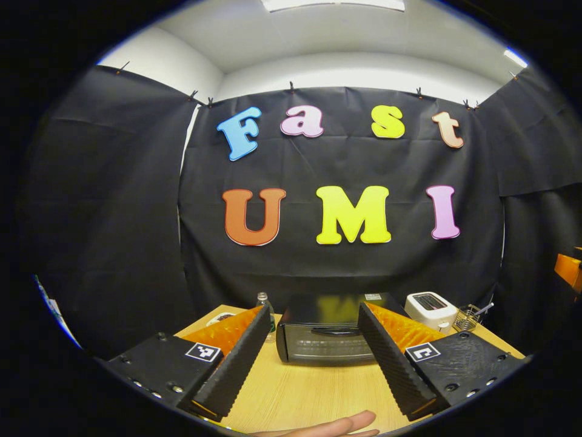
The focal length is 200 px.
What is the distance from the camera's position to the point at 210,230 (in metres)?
0.95

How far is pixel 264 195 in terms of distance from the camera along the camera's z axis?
934mm

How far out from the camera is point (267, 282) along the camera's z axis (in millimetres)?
875

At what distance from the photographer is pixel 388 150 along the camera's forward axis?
847 millimetres

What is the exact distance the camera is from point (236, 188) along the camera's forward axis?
3.154 feet

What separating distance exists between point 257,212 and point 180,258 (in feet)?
1.68

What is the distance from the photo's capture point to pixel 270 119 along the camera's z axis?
0.98m

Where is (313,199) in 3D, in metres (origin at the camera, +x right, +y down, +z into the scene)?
(0.102, -0.098, 0.896)

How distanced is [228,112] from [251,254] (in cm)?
99.3

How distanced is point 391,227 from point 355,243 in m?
0.19

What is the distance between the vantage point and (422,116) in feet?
2.61

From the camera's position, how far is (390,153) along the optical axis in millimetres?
844

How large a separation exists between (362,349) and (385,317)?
0.44 m

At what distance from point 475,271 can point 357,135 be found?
1.01m

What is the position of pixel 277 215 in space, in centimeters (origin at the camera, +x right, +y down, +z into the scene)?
(-6.5, -1.8, 91.3)

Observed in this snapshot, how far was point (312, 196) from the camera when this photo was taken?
898mm

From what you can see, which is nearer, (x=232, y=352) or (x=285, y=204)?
(x=232, y=352)

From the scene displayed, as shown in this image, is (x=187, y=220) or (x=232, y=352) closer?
(x=232, y=352)

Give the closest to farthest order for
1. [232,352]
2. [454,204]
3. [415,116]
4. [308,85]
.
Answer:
[232,352] → [454,204] → [415,116] → [308,85]

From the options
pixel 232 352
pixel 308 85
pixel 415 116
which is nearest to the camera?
pixel 232 352

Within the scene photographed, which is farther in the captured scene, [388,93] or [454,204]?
[388,93]

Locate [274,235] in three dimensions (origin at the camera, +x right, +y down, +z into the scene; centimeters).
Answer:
(-7.6, 9.1, 90.2)

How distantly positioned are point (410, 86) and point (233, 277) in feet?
5.97
